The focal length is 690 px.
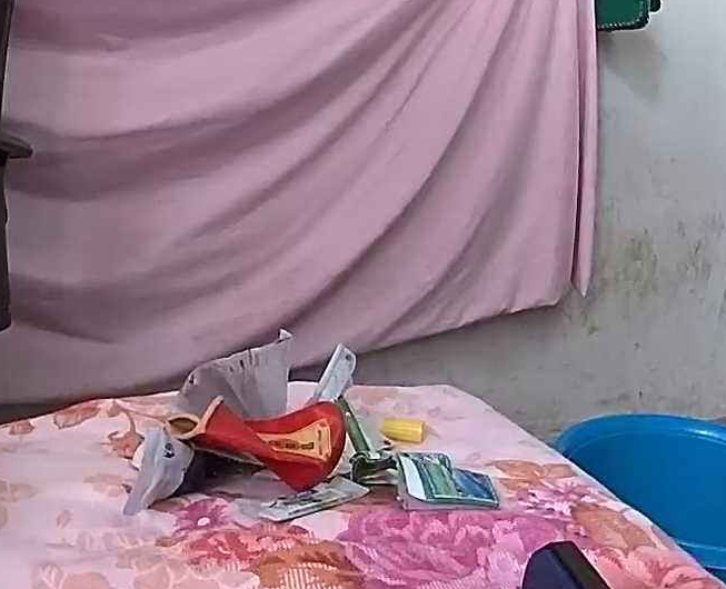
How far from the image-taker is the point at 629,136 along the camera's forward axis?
1574 mm

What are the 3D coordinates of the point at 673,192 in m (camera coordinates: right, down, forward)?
(0.828, -0.276, 1.664)

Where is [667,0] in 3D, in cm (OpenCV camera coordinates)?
(82.7, -76.7, 154.9)

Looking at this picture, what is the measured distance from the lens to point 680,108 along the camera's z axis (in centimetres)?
162.5

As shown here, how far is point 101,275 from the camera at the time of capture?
1.12 m

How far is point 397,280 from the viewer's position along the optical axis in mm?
1330

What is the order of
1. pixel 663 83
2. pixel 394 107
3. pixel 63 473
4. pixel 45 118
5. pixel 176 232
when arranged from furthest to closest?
1. pixel 663 83
2. pixel 394 107
3. pixel 176 232
4. pixel 45 118
5. pixel 63 473

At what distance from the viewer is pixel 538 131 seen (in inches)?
54.58

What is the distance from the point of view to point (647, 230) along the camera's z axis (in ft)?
5.42

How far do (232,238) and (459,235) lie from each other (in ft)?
1.48

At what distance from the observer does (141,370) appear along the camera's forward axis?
1.17 metres

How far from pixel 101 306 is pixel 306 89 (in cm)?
53.5

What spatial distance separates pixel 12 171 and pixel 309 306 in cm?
58.6

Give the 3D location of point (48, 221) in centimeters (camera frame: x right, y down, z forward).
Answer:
(-52.9, -13.2, 107.2)

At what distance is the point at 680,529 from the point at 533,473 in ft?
1.08

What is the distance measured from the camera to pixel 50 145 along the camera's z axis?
1039 mm

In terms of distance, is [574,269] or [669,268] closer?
[574,269]

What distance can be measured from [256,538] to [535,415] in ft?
4.69

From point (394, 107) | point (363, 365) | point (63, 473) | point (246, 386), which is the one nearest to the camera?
point (63, 473)

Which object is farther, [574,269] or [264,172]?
[574,269]

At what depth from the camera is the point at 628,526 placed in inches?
13.49

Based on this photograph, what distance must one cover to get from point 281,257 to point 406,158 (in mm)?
306

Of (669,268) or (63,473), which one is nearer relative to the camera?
(63,473)
